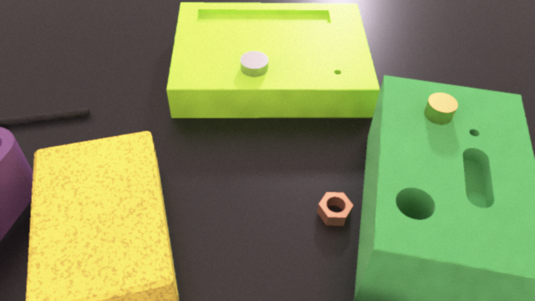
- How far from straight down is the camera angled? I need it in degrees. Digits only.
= 41
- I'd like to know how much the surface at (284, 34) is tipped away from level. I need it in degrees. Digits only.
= 0
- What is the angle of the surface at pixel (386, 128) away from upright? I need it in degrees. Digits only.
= 89
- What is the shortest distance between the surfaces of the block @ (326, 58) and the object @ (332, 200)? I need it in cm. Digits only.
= 6.6
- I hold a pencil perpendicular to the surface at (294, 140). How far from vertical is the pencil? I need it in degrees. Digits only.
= 0
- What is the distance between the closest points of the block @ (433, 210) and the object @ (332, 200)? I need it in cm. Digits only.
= 0.6
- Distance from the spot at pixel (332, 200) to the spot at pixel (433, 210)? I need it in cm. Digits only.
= 6.6
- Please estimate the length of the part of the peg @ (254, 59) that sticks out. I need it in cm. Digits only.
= 0.7
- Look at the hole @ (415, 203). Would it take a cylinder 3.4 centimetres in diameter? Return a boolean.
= False
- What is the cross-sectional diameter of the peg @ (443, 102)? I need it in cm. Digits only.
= 1.4
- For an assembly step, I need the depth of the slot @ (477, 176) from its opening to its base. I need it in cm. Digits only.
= 0.9
